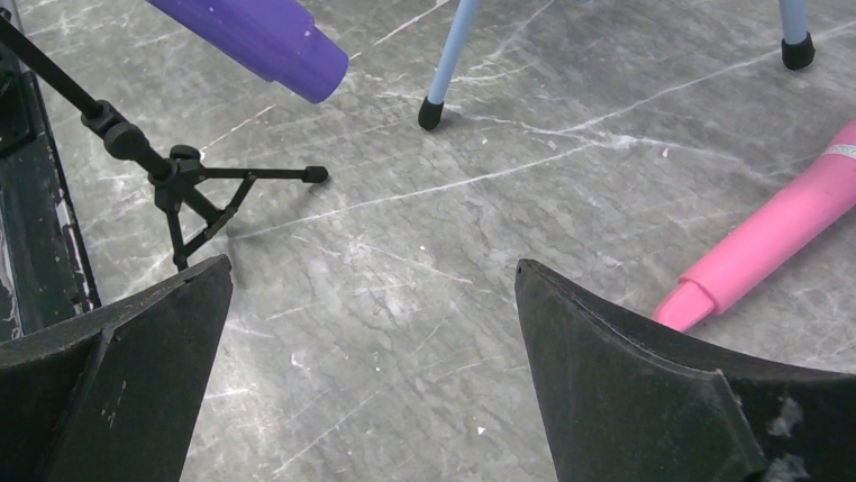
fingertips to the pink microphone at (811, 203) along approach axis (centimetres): 12.0
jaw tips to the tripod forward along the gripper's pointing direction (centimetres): 15.3
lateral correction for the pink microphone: right
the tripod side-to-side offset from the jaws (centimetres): 14.1 left
